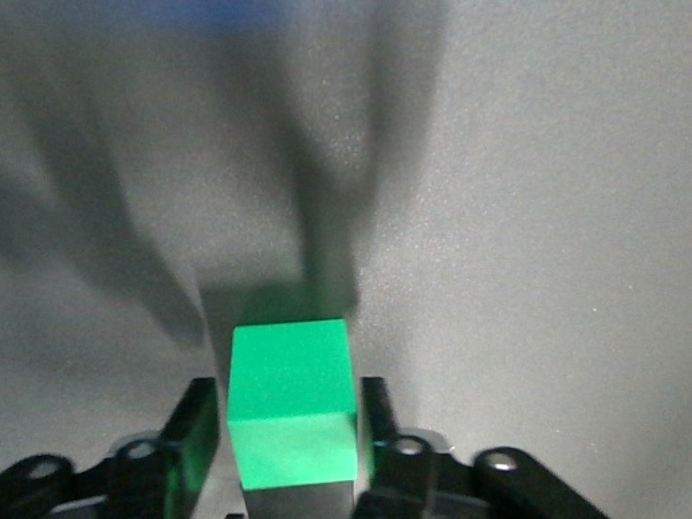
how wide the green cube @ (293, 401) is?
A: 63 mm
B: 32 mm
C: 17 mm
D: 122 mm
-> B
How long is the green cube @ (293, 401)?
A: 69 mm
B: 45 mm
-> B
